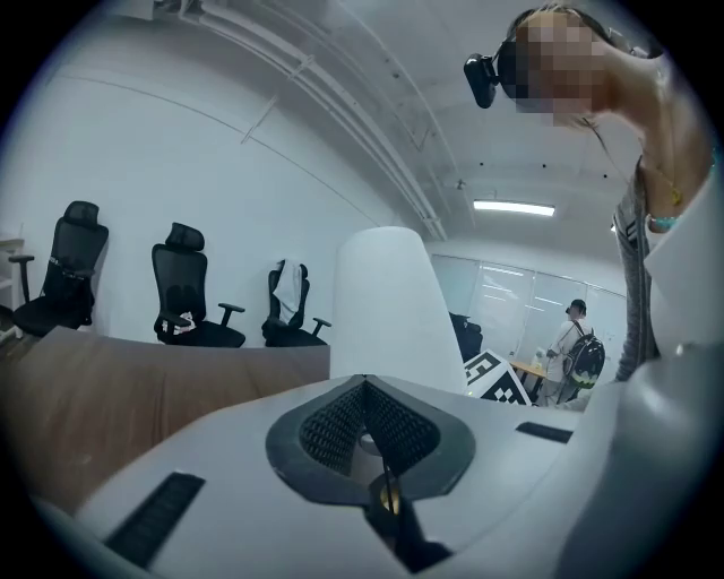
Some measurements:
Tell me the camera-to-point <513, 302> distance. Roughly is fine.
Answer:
approximately 255cm
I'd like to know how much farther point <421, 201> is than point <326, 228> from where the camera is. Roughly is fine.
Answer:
approximately 59cm
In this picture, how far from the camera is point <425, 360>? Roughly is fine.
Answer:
approximately 15cm
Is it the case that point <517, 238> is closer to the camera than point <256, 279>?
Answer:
nope
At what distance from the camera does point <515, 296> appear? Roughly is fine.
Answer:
approximately 253cm
